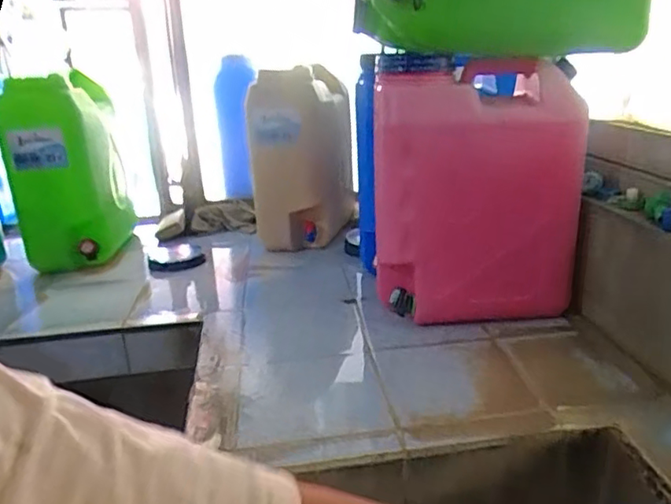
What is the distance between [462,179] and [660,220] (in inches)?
11.22

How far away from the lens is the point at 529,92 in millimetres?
911

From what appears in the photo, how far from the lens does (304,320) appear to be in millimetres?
1070

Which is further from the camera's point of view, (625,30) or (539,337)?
(539,337)

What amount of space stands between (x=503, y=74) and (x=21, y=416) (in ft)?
2.811

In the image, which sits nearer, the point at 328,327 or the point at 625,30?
the point at 625,30

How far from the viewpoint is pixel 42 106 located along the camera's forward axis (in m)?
1.222

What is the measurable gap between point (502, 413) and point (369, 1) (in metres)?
0.610

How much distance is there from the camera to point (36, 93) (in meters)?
1.222

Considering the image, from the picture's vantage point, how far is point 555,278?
37.55 inches

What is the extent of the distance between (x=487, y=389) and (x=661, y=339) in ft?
0.818

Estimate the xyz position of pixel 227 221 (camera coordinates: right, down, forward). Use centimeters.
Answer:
(-27.3, -7.7, 154.1)

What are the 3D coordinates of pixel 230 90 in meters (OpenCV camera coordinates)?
(-0.269, -0.418, 1.565)

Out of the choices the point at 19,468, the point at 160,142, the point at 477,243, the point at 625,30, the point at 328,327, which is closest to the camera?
the point at 19,468

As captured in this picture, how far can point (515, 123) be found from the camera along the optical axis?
860mm

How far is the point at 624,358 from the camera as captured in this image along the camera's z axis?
2.751 ft

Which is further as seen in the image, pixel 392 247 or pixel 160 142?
pixel 160 142

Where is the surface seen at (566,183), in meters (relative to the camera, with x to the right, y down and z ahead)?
(0.353, -0.105, 0.885)

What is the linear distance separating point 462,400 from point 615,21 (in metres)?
0.544

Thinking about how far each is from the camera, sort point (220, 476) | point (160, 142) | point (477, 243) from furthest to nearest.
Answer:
1. point (160, 142)
2. point (477, 243)
3. point (220, 476)

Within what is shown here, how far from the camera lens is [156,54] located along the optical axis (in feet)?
4.827

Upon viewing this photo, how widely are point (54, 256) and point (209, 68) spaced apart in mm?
619

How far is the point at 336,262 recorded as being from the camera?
1325 millimetres
